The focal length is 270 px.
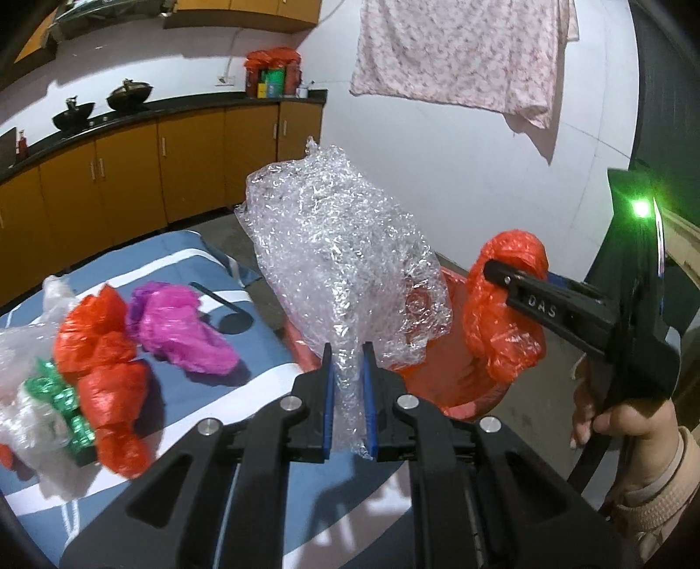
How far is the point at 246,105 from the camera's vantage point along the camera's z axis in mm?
1265

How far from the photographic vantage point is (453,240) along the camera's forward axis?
4.534ft

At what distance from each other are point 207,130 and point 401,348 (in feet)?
5.35

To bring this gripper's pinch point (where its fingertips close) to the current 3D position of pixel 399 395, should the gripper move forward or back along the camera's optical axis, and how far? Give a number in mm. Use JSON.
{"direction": "back", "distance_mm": 51}

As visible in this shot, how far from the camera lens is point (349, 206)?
0.14 m

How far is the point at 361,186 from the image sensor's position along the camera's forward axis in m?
0.15

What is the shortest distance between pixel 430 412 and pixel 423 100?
1530 mm

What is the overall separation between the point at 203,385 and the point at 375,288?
17.1 cm

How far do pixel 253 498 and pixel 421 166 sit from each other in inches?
60.45

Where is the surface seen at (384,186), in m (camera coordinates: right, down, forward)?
(0.220, -0.612, 1.567)

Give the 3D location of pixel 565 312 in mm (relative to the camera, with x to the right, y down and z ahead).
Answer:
(111, 13, 104)

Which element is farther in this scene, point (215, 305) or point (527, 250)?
point (215, 305)

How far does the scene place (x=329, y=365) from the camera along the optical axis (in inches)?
3.89

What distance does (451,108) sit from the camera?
1064mm

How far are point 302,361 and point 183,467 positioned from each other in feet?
0.59

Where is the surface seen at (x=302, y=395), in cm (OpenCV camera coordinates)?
(-1.5, 3.6, 8.4)

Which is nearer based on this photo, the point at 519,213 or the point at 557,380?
the point at 557,380

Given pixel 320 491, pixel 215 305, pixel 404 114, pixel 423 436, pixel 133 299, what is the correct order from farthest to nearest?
pixel 404 114 > pixel 215 305 > pixel 133 299 > pixel 320 491 > pixel 423 436

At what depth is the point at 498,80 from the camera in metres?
0.81

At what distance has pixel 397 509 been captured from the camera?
13.2 cm

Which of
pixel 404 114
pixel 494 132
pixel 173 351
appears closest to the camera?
pixel 173 351

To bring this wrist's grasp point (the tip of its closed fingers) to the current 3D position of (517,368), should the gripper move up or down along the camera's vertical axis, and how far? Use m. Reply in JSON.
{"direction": "down", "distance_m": 0.024}

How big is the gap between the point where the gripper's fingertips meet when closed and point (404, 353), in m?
0.03

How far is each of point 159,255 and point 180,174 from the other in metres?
1.26

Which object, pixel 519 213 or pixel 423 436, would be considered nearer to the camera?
pixel 423 436

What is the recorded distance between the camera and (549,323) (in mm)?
112

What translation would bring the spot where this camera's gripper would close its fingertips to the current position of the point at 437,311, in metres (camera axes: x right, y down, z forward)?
(0.052, -0.020, 0.021)
